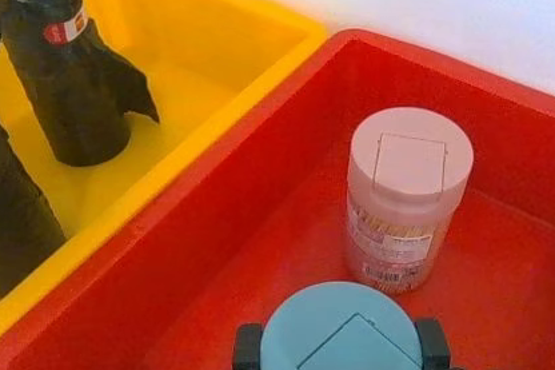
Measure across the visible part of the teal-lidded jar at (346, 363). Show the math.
Real size ≈ 4.5 cm
Edges: (259, 363), (422, 363)
Apparent size = 422 - 259 = 163 px
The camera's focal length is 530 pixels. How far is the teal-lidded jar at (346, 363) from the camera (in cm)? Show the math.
Distance = focal length × real size / apparent size = 530 × 4.5 / 163 = 14.6 cm
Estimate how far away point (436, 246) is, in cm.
24.0
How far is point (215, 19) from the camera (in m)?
0.318
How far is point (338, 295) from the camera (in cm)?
15.4
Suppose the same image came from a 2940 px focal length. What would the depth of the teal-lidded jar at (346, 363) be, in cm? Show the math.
Distance = focal length × real size / apparent size = 2940 × 4.5 / 163 = 81.2 cm
